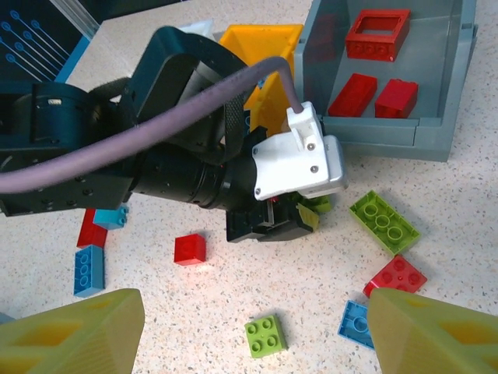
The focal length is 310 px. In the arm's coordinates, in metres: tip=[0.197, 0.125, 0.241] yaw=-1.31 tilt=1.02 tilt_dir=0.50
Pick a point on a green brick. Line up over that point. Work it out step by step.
Green brick: at (397, 235)
Spot straight below the gripper: (344, 340)
Gap right in the image: about 0.064 m
Gap up in the image: about 0.089 m
Image right, in the arm's axes = (cos(yaw), sin(yaw)) = (cos(-1.31), sin(-1.31)) = (0.258, -0.966)
Image up, in the arm's axes = (-sin(yaw), cos(yaw)) = (0.966, 0.258)
Move = gap right * image right + gap up * image up = 0.064 * (0.258, -0.966) + 0.089 * (0.966, 0.258) = (0.102, -0.039) m
New position = tip + move = (0.197, 0.125) + (0.102, -0.039) = (0.299, 0.086) m
Length of the move = sqrt(0.102^2 + (-0.039)^2) = 0.109 m
Lined up to begin with (within 0.02 m)? 0.109 >= 0.02, so no
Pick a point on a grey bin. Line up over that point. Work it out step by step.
Grey bin: at (434, 56)
Spot straight below the gripper: (344, 340)
Gap right in the image: about 0.158 m
Gap up in the image: about 0.314 m
Image right, in the arm's axes = (cos(yaw), sin(yaw)) = (cos(-1.31), sin(-1.31)) = (0.258, -0.966)
Image up, in the arm's axes = (-sin(yaw), cos(yaw)) = (0.966, 0.258)
Move = gap right * image right + gap up * image up = 0.158 * (0.258, -0.966) + 0.314 * (0.966, 0.258) = (0.344, -0.072) m
New position = tip + move = (0.197, 0.125) + (0.344, -0.072) = (0.541, 0.053) m
Length of the move = sqrt(0.344^2 + (-0.072)^2) = 0.351 m
Lined up to begin with (within 0.02 m)? 0.351 >= 0.02, so no
